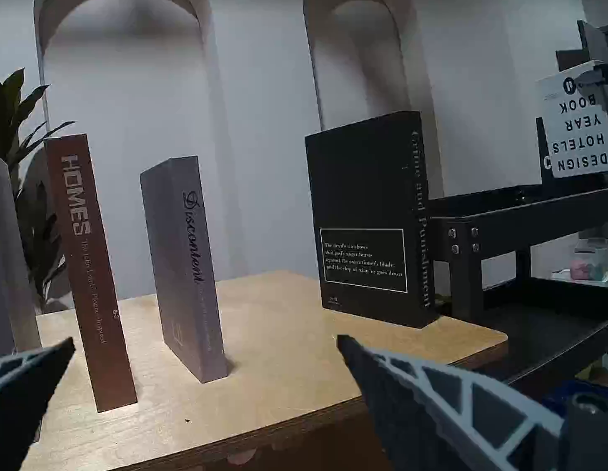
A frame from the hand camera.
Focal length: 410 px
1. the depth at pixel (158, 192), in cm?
44.6 cm
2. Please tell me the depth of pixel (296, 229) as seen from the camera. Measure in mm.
2037 mm
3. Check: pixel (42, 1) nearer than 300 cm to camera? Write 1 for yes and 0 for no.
1
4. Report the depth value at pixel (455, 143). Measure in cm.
253.8 cm
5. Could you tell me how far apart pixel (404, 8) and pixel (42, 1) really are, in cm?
202.2 cm
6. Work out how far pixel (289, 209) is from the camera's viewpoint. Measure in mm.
2012 mm
